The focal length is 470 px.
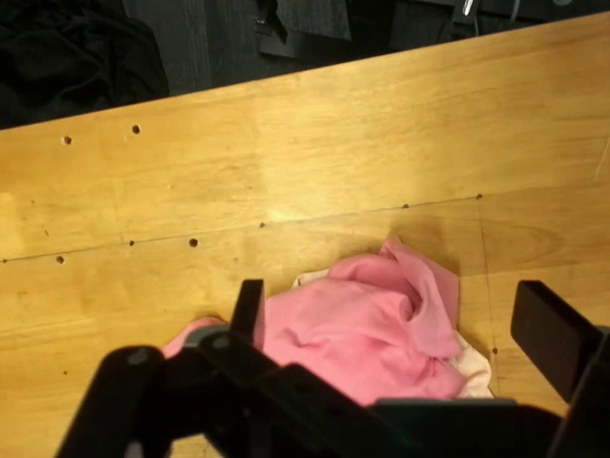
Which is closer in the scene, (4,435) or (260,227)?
(260,227)

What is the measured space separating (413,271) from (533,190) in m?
0.159

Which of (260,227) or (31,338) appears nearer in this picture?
(260,227)

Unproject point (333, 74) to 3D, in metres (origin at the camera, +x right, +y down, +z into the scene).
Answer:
(0.027, -0.148, 0.445)

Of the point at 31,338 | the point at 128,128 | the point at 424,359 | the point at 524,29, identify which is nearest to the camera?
the point at 424,359

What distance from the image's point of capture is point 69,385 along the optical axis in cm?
54.1

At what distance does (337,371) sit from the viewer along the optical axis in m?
0.377

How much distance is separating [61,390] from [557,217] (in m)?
0.566

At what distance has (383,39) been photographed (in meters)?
1.134

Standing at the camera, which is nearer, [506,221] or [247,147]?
[506,221]

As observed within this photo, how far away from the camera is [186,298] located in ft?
1.651

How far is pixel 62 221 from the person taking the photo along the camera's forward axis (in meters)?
0.514

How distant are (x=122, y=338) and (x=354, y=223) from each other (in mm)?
291

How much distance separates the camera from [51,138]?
0.501 meters

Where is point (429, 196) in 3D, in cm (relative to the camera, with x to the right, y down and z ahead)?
(11.9, -3.1, 44.8)

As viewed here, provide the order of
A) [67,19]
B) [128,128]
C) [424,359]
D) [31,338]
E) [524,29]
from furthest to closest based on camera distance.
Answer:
[67,19]
[31,338]
[128,128]
[524,29]
[424,359]

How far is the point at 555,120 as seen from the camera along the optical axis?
0.421 meters

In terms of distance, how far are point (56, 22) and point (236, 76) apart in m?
0.532

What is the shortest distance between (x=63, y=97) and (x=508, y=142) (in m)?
1.353

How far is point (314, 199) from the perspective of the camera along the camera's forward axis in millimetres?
466

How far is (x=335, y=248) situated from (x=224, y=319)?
143mm

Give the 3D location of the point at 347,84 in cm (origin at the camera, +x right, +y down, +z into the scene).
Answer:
(4.0, -13.7, 44.5)

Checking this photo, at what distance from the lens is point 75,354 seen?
1.752 ft
